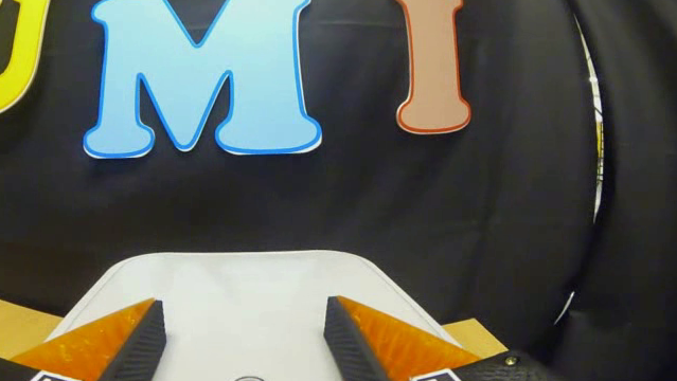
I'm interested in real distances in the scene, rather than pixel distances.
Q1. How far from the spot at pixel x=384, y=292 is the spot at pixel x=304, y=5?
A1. They're about 0.441 m apart.

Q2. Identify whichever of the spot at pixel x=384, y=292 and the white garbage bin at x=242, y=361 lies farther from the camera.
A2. The spot at pixel x=384, y=292 is deeper.

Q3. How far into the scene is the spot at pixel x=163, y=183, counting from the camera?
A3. Depth: 0.437 m.

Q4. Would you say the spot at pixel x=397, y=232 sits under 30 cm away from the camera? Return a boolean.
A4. false

